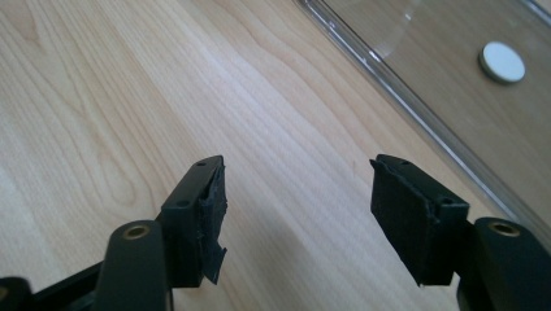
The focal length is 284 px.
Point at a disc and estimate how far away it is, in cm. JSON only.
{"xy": [502, 62], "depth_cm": 21.5}
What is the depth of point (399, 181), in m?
0.08
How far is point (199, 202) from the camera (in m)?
0.07
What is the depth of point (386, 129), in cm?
17.7
